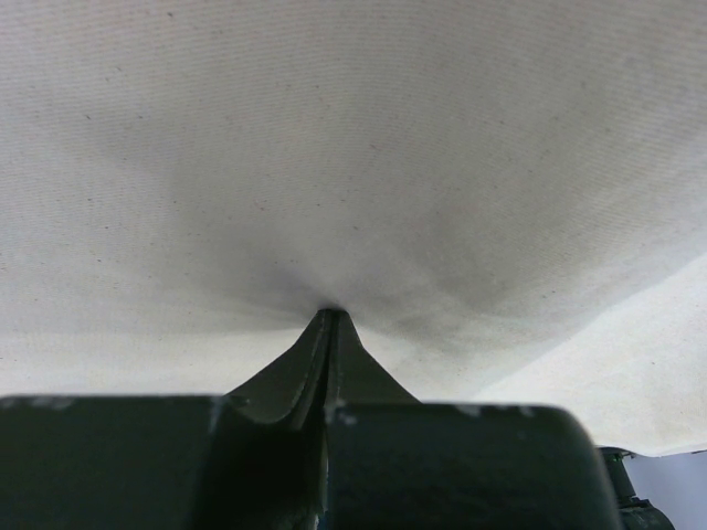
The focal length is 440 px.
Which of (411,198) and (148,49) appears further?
(411,198)

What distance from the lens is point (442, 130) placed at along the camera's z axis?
89 millimetres

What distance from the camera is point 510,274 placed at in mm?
136

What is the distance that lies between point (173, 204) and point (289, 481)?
0.071 metres

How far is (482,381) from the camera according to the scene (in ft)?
0.709

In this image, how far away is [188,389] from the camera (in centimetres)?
19.9

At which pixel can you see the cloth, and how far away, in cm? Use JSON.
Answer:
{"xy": [354, 144], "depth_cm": 9.0}

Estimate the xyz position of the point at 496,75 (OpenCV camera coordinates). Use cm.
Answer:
(2.7, -3.6, 8.0)

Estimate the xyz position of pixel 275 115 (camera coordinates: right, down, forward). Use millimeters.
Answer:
(-15, -30, 84)

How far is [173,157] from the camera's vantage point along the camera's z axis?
90 mm

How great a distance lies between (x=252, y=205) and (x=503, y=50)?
0.203 feet

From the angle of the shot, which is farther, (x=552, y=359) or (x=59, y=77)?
(x=552, y=359)

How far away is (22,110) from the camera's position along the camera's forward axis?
0.262 ft

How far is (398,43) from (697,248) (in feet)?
0.382

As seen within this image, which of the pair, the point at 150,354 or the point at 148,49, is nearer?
the point at 148,49

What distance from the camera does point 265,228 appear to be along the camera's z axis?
11.0cm

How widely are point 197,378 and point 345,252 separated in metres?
0.107

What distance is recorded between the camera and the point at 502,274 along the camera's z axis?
0.445 ft
